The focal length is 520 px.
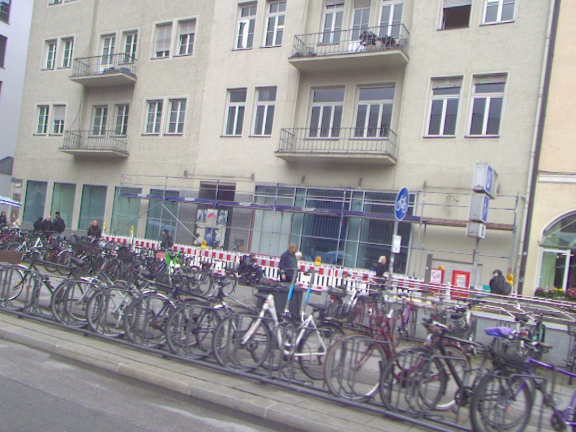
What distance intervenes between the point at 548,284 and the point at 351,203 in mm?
7657

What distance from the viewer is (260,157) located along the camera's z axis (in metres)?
24.0

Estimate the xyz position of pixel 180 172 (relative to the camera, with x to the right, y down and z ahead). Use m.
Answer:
(-5.39, -2.06, 26.18)

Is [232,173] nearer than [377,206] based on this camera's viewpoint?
No

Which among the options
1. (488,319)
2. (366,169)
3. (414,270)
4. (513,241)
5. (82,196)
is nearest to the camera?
(488,319)

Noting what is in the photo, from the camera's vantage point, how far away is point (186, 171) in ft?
84.6

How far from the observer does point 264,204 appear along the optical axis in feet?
73.3

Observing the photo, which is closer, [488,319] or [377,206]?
[488,319]

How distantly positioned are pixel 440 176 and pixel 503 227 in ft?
10.4

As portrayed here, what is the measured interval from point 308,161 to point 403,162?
4140 mm

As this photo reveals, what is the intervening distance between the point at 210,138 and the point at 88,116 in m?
9.42

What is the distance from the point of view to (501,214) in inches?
737

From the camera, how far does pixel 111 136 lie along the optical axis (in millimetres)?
29450

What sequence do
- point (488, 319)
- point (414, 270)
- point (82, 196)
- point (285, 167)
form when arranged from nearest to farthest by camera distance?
point (488, 319), point (414, 270), point (285, 167), point (82, 196)

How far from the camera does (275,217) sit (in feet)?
72.0

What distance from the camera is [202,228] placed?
25101 millimetres

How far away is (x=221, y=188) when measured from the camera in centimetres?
2685

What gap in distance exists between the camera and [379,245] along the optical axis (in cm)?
2004

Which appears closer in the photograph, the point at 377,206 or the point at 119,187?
the point at 377,206

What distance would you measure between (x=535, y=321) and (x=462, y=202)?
942cm

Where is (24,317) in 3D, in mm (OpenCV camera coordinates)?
(-3939, 1457, 7633)

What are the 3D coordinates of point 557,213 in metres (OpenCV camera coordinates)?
(9.02, -0.05, 17.87)

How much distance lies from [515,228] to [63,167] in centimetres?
2457
